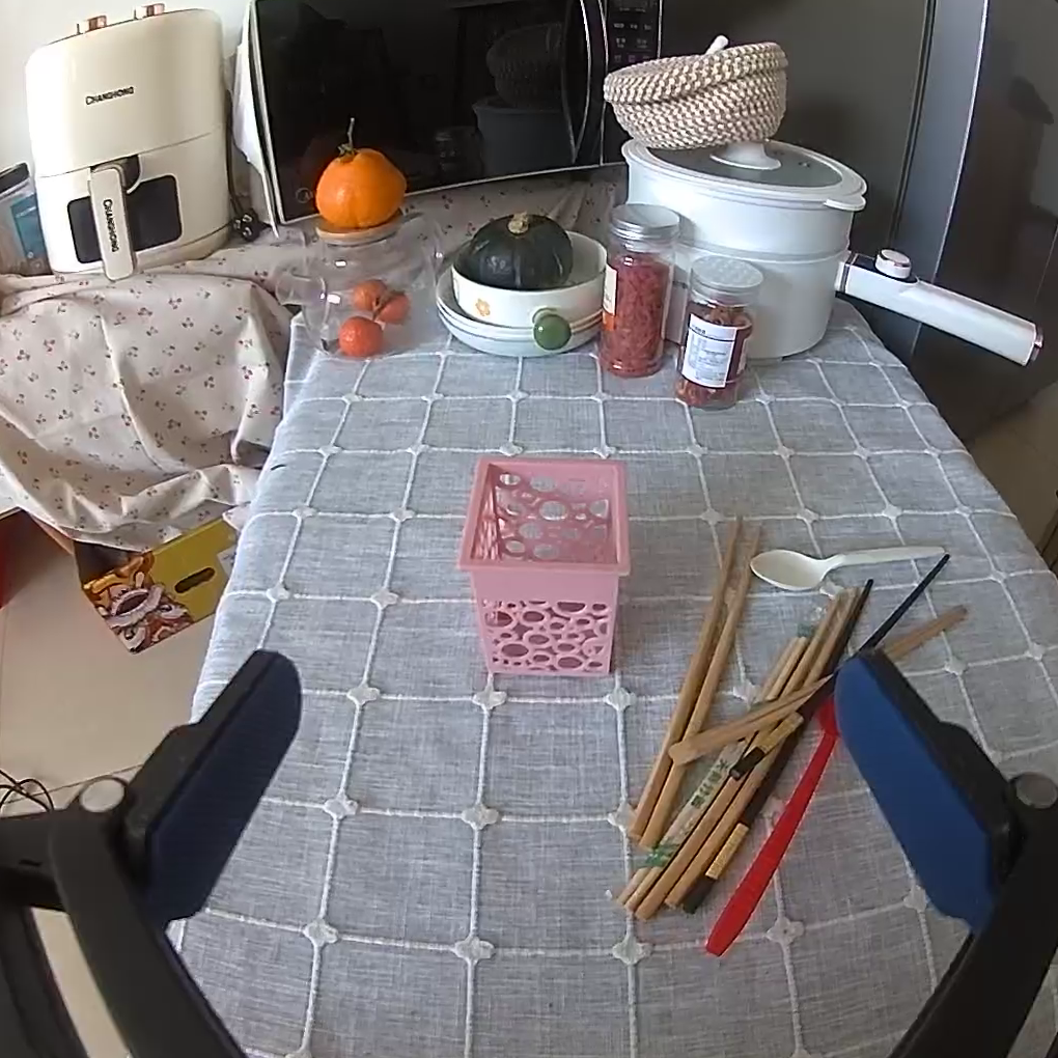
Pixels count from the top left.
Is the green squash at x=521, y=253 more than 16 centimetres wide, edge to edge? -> nope
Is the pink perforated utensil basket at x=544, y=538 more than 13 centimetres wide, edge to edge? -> nope
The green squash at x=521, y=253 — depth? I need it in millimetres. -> approx. 545 millimetres
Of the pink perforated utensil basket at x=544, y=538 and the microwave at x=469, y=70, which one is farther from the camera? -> the microwave
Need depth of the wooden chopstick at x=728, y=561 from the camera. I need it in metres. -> approx. 0.401 metres
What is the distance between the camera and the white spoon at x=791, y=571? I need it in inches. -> approx. 15.3 inches
